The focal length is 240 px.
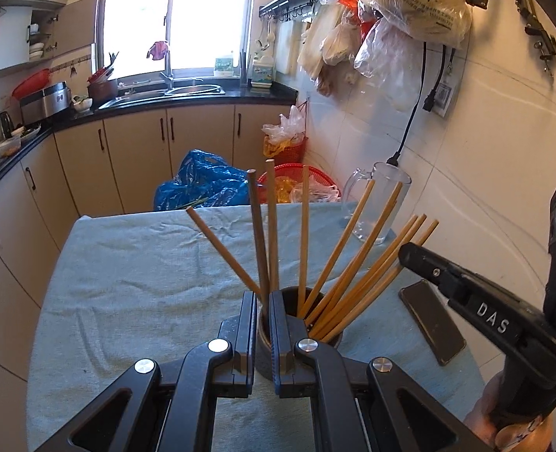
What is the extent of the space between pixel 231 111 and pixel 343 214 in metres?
0.964

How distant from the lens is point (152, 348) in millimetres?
244

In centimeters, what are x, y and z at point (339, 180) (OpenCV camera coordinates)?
(24.9, -18.2, 93.6)

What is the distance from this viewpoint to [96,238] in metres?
0.361

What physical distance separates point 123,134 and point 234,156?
0.665 m

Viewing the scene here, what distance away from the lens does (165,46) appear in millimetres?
1041

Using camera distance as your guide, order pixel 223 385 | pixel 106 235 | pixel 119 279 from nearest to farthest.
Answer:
pixel 223 385 < pixel 119 279 < pixel 106 235

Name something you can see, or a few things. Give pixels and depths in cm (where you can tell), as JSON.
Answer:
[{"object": "blue cloth", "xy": [140, 288], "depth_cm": 30.8}, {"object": "dark cup", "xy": [334, 336], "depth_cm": 20.2}, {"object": "phone", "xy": [431, 323], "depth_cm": 32.2}, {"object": "glass mug", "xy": [378, 206]}]

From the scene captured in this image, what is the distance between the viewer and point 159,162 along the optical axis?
1213 mm

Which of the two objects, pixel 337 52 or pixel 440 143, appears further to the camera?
pixel 337 52

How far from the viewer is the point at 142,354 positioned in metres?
0.234

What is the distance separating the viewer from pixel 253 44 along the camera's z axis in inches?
51.88

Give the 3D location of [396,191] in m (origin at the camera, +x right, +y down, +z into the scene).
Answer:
(0.098, -0.029, 0.180)

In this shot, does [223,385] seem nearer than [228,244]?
Yes

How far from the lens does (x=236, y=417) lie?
201 millimetres

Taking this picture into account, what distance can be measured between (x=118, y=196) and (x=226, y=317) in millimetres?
1357

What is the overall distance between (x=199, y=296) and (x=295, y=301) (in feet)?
0.509

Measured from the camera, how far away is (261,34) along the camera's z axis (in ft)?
4.115
